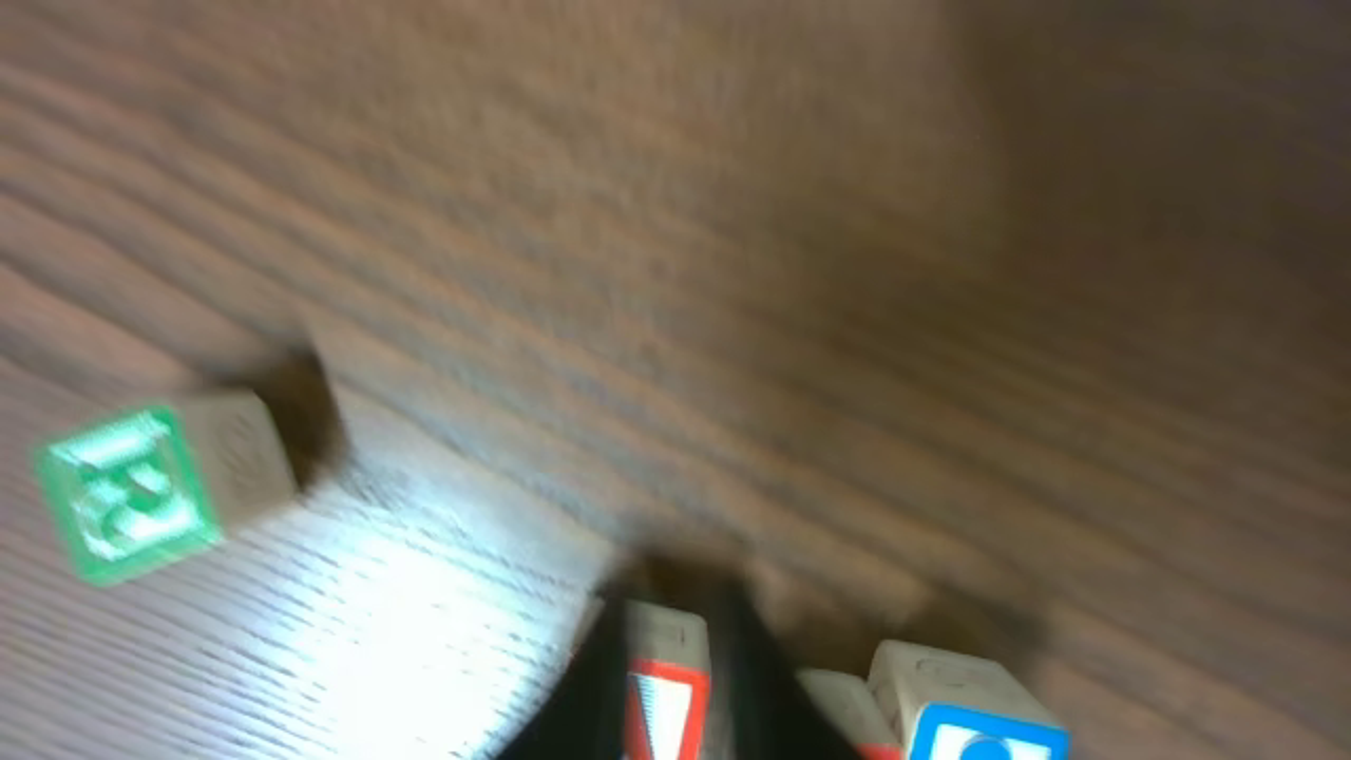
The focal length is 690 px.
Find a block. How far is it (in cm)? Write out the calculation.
Pixel: (172, 471)
Edge pixels: (137, 406), (195, 551)
Size in pixels = √((195 - 137)² + (551 - 406)²) = 156 px
Real size ≈ 3.1 cm
Depth = focal length × real size / size in pixels = 690 × 3.1 / 156 = 13.7 cm
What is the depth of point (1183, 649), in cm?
16.3
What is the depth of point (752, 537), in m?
0.164
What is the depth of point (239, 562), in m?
0.166
